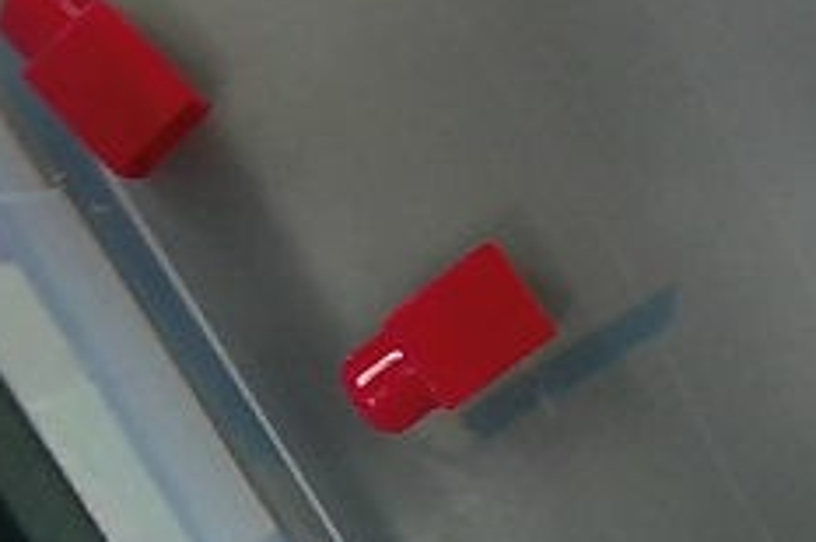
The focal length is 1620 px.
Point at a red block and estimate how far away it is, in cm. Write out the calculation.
Location: (113, 85)
Edges: (52, 106), (134, 25)
Apparent size = √((134 - 52)² + (106 - 25)²) = 115 px
Actual size ≈ 3.1 cm
Depth = focal length · actual size / apparent size = 1620 · 3.1 / 115 = 43.7 cm
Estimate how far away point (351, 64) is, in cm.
46.8
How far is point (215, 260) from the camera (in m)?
0.474
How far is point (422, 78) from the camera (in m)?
0.468
